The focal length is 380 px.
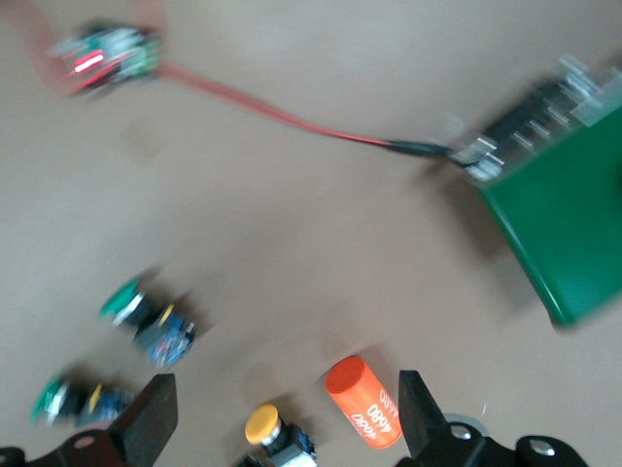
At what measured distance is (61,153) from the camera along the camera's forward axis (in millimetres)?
301

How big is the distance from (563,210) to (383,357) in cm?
21.1

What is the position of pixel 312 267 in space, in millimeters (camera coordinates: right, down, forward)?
(-1, 27, 348)

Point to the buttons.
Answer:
[148,326]

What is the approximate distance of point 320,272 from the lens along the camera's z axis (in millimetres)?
351

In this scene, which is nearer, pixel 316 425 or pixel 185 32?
pixel 185 32

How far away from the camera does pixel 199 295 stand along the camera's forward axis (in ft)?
1.141

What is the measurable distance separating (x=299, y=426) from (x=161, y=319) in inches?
7.52

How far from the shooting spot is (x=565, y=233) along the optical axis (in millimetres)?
283

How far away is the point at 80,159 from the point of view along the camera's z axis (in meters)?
0.303

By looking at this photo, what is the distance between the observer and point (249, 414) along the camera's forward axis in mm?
391

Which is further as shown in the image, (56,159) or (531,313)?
(531,313)

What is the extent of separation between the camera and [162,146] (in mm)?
306

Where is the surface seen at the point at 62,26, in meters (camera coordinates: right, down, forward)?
(-0.185, -0.155, 0.275)

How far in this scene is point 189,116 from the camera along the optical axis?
0.989 ft

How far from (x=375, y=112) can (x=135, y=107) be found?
193mm

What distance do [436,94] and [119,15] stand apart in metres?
0.253

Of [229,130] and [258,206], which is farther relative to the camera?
[258,206]
